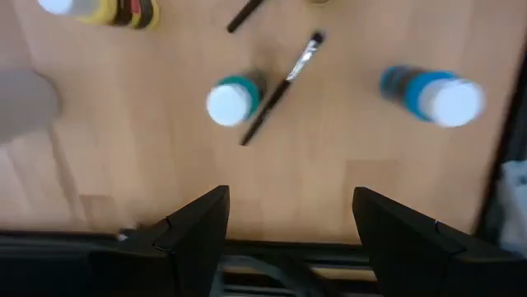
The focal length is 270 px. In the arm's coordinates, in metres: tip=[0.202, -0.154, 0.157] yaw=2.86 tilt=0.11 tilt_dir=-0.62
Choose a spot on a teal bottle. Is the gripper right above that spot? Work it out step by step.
Teal bottle: at (231, 101)
Going straight down, the gripper lands at: (294, 118)
Gap right in the image ≈ -0.040 m
Gap up in the image ≈ 0.029 m
Image right, in the arm's axes = (cos(yaw), sin(yaw)) = (cos(2.86), sin(2.86)) = (-0.961, 0.278)
Image up, in the arm's axes = (-sin(yaw), cos(yaw)) = (-0.278, -0.961)
Move = gap right × image right + gap up × image up = -0.040 × (-0.961, 0.278) + 0.029 × (-0.278, -0.961) = (0.030, -0.039) m
Target = tip + move = (0.202, -0.154) + (0.030, -0.039) = (0.232, -0.193) m
Distance to move = √(0.030² + (-0.039)²) = 0.049 m
Lined up (within 0.02 m)? 0.049 ≥ 0.02, so no
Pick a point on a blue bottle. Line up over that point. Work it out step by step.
Blue bottle: at (432, 95)
Going straight down, the gripper lands at: (294, 118)
Gap right in the image ≈ 0.086 m
Gap up in the image ≈ 0.033 m
Image right, in the arm's axes = (cos(yaw), sin(yaw)) = (cos(2.86), sin(2.86)) = (-0.961, 0.278)
Image up, in the arm's axes = (-sin(yaw), cos(yaw)) = (-0.278, -0.961)
Move = gap right × image right + gap up × image up = 0.086 × (-0.961, 0.278) + 0.033 × (-0.278, -0.961) = (-0.092, -0.008) m
Target = tip + move = (0.202, -0.154) + (-0.092, -0.008) = (0.110, -0.162) m
Distance to move = √((-0.092)² + (-0.008)²) = 0.092 m
Lined up already (within 0.02 m)? 0.092 ≥ 0.02, so no
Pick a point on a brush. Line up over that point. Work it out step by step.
Brush: at (280, 86)
Going straight down, the gripper lands at: (294, 118)
Gap right in the image ≈ -0.014 m
Gap up in the image ≈ 0.033 m
Image right, in the arm's axes = (cos(yaw), sin(yaw)) = (cos(2.86), sin(2.86)) = (-0.961, 0.278)
Image up, in the arm's axes = (-sin(yaw), cos(yaw)) = (-0.278, -0.961)
Move = gap right × image right + gap up × image up = -0.014 × (-0.961, 0.278) + 0.033 × (-0.278, -0.961) = (0.004, -0.036) m
Target = tip + move = (0.202, -0.154) + (0.004, -0.036) = (0.206, -0.190) m
Distance to move = √(0.004² + (-0.036)²) = 0.036 m
Lined up already (within 0.02 m)? 0.036 ≥ 0.02, so no
